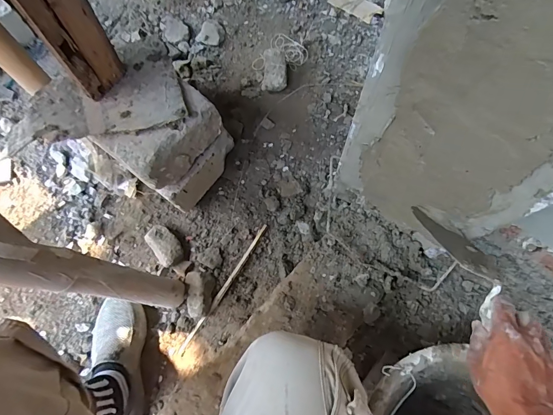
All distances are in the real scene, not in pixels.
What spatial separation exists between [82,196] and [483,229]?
0.85m

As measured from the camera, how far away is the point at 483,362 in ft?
1.21

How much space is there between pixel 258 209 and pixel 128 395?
1.470 feet

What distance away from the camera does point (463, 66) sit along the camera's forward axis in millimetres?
300

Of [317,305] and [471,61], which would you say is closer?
[471,61]

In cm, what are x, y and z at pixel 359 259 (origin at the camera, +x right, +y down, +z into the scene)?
(15.3, 9.5, 63.7)

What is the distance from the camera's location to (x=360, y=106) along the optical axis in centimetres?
45.5

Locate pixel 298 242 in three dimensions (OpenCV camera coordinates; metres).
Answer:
(0.051, 0.078, 0.791)

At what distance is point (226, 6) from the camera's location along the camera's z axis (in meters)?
1.02

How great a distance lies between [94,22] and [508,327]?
73.6cm

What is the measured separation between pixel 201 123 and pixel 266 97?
0.923 feet

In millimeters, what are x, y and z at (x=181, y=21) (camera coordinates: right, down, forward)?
(-264, -522, 1012)

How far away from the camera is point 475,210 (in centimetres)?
44.4

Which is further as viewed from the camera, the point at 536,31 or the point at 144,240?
the point at 144,240

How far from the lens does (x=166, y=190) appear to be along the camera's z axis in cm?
74.9

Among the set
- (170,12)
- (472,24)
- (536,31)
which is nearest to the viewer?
(536,31)

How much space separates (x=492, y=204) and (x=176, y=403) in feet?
1.84

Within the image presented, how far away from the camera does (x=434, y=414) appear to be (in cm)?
60.8

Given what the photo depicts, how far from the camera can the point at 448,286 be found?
2.163ft

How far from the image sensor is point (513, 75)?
0.892ft

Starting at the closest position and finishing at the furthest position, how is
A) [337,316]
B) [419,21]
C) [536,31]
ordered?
[536,31] → [419,21] → [337,316]

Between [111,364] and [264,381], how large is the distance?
40.5 cm

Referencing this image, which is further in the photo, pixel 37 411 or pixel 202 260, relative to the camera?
pixel 202 260
